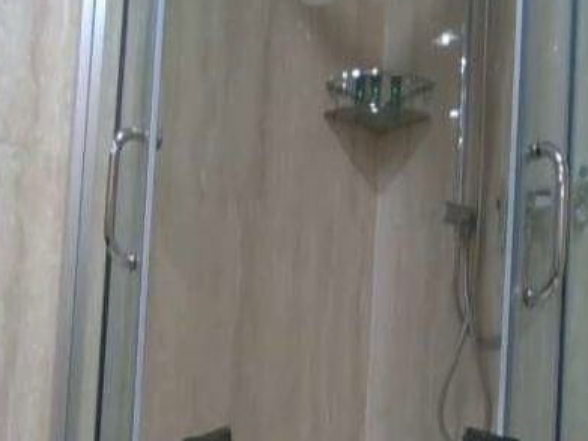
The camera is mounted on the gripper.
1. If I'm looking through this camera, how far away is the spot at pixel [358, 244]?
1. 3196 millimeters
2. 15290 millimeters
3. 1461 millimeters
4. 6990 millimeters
3. 1461 millimeters
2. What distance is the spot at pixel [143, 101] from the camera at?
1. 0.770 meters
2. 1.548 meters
1. 0.770 meters
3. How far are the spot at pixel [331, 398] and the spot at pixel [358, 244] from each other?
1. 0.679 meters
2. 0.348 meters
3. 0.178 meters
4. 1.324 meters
2. 0.348 meters
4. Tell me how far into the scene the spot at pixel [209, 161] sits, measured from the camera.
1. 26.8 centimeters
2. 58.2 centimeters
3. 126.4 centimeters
3. 126.4 centimeters
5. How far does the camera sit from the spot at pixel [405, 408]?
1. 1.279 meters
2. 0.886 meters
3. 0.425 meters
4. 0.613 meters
1. 1.279 meters
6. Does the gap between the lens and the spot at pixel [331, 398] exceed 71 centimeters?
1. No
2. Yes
2. Yes
